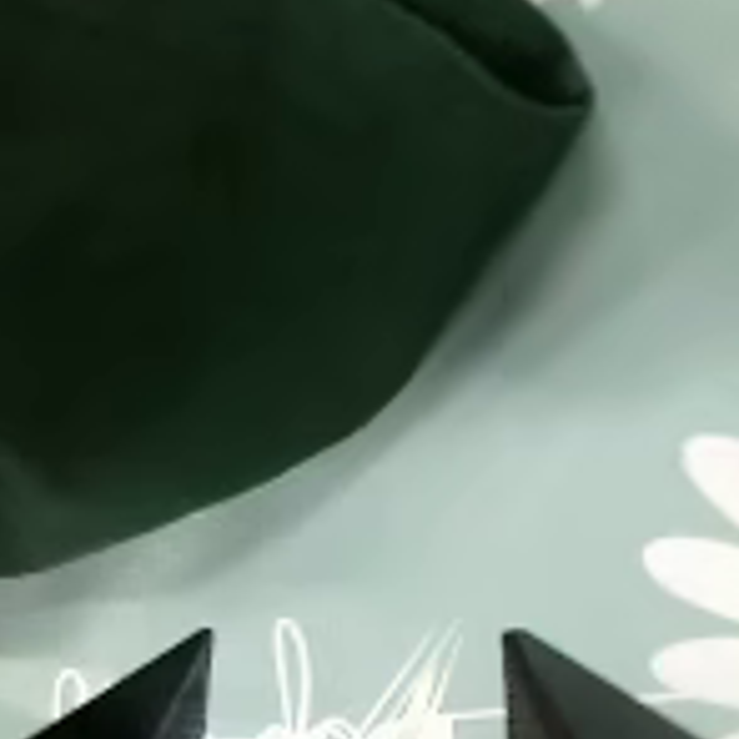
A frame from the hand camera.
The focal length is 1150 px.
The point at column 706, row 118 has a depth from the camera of 0.170 m.
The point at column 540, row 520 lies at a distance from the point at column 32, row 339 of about 0.103 m.
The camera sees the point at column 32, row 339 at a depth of 0.224 m.
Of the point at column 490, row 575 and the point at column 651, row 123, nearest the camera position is the point at column 651, row 123.
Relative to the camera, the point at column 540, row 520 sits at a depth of 0.206 m.
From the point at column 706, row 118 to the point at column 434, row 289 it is 0.050 m.
